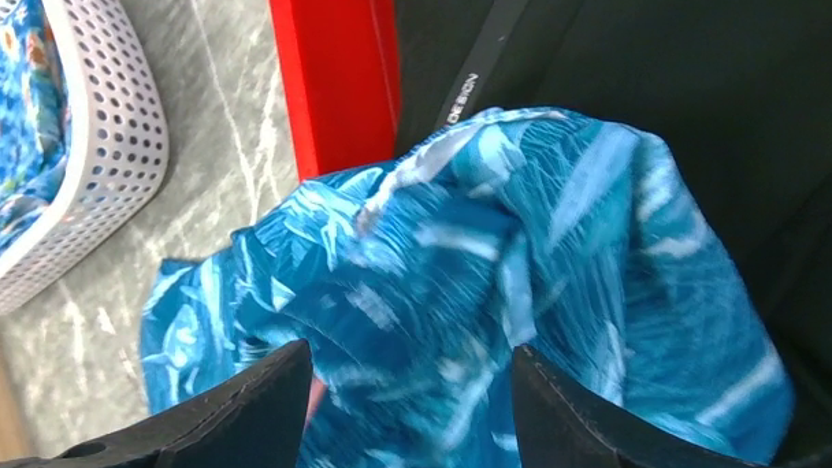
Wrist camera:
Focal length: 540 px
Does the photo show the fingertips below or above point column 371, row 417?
above

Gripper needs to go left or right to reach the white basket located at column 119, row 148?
left

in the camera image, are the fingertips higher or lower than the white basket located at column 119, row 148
lower

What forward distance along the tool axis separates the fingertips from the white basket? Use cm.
21.3

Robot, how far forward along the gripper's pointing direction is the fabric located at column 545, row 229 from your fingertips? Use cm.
3.9

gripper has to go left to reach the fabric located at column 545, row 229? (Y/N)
N

